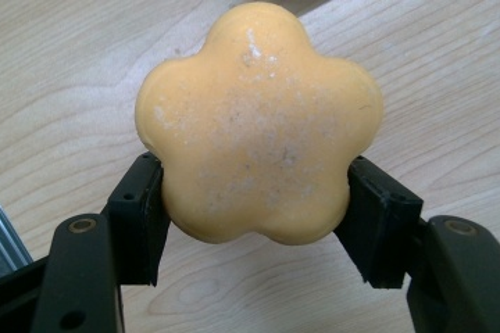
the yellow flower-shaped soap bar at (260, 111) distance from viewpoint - 75 mm.
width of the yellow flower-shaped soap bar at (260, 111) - 64 mm.
